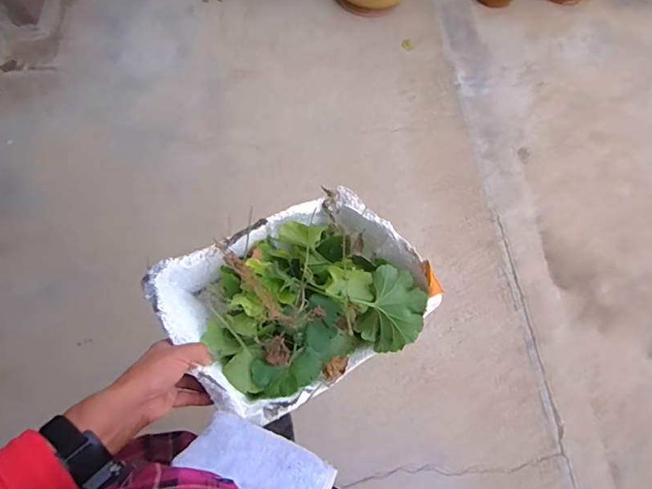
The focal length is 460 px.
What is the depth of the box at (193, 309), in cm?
57.7
